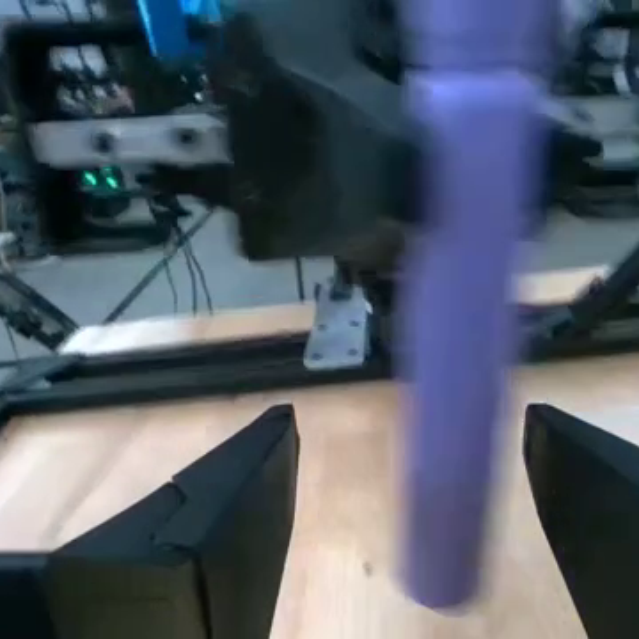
Operator: Is the purple marker higher or lower than the gripper's aim point in the wrist camera, and by what distance? Reply in plain English.
Robot: That's 64 mm up, gripper frame.
Operator: sideways offset the purple marker vs gripper
Reply in plain English.
Robot: About 7 mm to the right.
